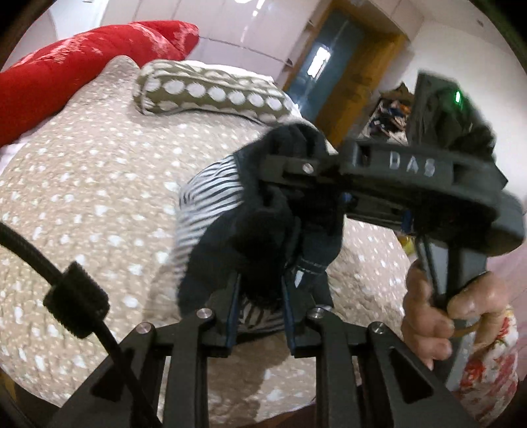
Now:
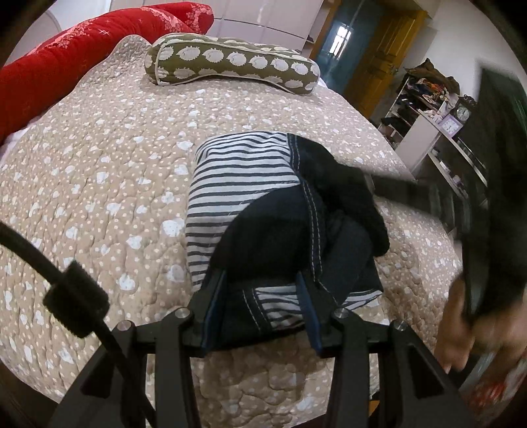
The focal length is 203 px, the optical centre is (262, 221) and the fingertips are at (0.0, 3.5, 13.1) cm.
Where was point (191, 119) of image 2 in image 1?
[175, 157]
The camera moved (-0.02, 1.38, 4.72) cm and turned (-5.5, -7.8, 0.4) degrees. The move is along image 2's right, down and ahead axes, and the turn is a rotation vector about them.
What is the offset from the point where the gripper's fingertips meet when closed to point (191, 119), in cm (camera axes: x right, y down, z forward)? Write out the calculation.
Match in image 1: (175, 157)
Lens distortion: too large to triangulate
Depth: about 23.5 cm
Right of the camera: about -9.4 cm
Down from the camera: about -13.8 cm
Offset = (right, down, depth) - fingertips = (-9.4, -13.8, 23.5) - (0.0, 3.5, 13.1) = (-9.4, -17.3, 10.4) cm
Would the fingertips close on that exact spot? no
